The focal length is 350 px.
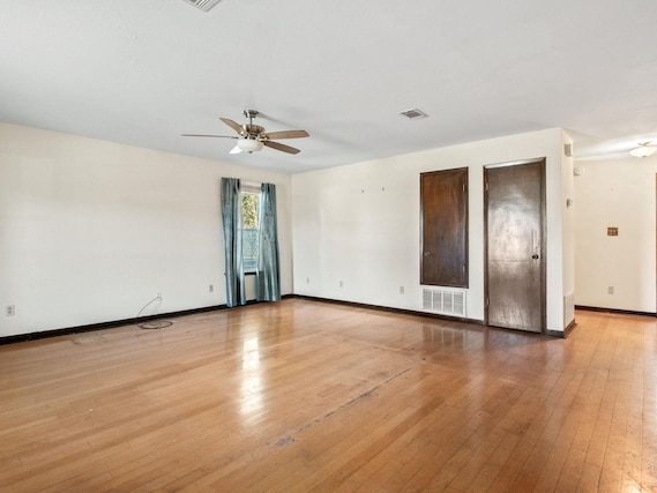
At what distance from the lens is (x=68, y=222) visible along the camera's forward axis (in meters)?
4.84

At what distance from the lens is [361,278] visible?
254 inches

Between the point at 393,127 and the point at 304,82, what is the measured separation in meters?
1.62

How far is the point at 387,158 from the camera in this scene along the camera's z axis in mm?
6078

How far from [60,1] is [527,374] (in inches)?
172

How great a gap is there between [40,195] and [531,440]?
5787mm

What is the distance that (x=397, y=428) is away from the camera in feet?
7.47

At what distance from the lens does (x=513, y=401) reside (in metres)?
2.62

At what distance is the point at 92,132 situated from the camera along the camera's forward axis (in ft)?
15.5

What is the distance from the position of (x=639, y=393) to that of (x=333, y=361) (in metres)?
2.57

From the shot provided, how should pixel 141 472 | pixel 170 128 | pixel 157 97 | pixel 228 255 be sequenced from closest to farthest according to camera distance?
pixel 141 472, pixel 157 97, pixel 170 128, pixel 228 255

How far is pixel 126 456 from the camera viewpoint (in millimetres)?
2062

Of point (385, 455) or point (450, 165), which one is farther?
point (450, 165)

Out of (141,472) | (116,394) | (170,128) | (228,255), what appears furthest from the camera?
(228,255)

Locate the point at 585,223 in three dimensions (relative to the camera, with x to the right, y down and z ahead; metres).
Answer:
(4.40, -0.40, 5.87)

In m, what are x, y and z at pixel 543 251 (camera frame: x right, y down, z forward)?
(2.75, 0.06, 4.42)

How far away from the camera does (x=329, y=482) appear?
1.79 m

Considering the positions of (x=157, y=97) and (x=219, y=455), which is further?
(x=157, y=97)

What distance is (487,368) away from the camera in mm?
3307

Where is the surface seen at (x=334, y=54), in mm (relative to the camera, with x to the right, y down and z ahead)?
(47, -1441, 2658)

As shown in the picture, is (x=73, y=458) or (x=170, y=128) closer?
(x=73, y=458)

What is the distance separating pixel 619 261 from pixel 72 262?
8208 millimetres

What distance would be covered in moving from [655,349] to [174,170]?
6.91 metres
